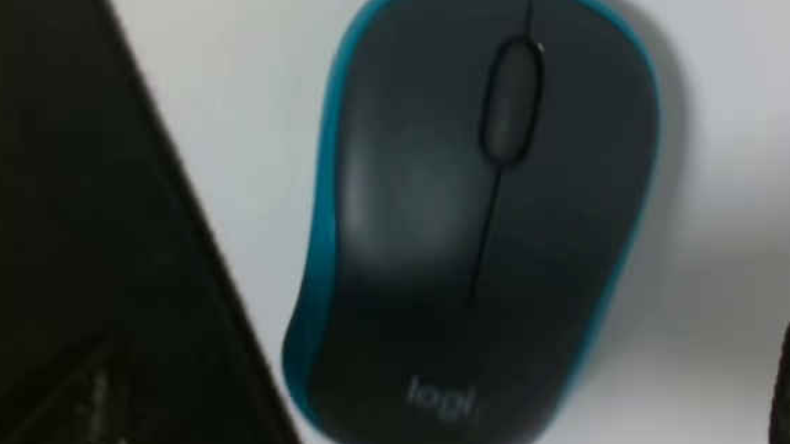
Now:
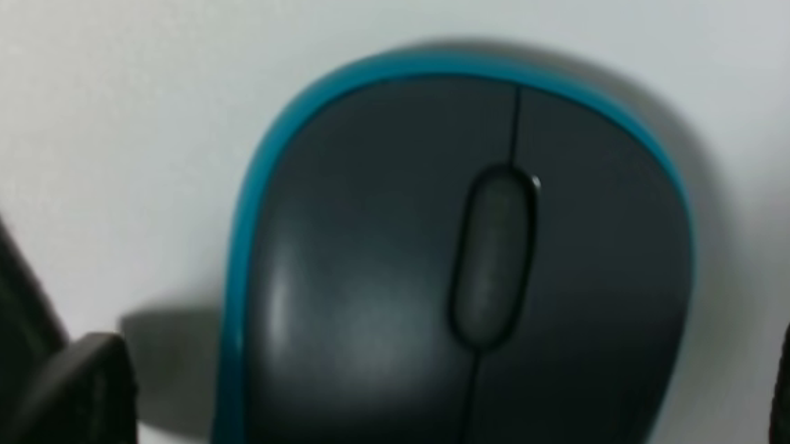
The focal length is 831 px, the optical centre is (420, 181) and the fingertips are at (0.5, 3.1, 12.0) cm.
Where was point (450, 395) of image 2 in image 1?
[478, 202]
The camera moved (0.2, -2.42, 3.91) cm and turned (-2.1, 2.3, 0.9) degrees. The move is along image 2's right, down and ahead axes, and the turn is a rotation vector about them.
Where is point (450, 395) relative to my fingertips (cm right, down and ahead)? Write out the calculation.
Same point in image 1: (478, 202)
Lens distortion: small
With the camera's turn undone = (478, 202) rotated by (2.1, -2.3, -0.9) degrees = (445, 171)
Parallax in y = 171 - 395 = -224 px
Pixels from centre = 171 - 181 = -10 px
Depth = (focal length · move down - pixels from centre · move ahead) / parallax = (831 · (-2.42) - (-10) · 3.91) / (-224) = (-2011.02 - (-39.1)) / (-224) = -1971.92 / (-224) = 8.8 cm
Right of the camera = (x - centre x) · depth / focal length = (450 - 420) · 8.8 / 831 = 0.3 cm
Down from the camera = (y - centre y) · depth / focal length = (395 - 181) · 8.8 / 831 = 2.3 cm
Offset = (right, down, depth) - fingertips = (0.3, 2.3, 8.8) - (0.5, 3.1, 12.0) = (-0.2, -0.8, -3.2) cm
Would closing now pinch that exact spot? no
